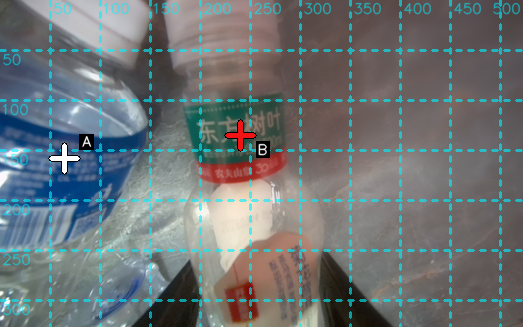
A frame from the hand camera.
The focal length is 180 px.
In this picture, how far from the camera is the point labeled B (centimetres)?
6.4 centimetres.
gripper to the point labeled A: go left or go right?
Left.
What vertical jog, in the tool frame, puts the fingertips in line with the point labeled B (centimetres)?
6.5 centimetres up.
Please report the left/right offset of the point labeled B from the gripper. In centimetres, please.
0.5 centimetres left.
